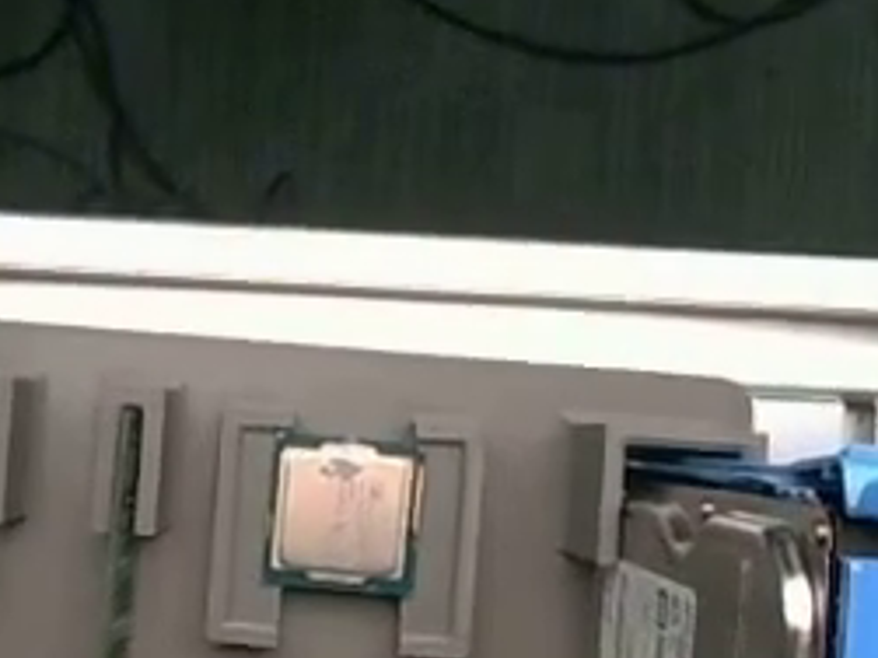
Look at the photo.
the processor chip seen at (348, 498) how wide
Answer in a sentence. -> I'd put it at 3.4 cm.
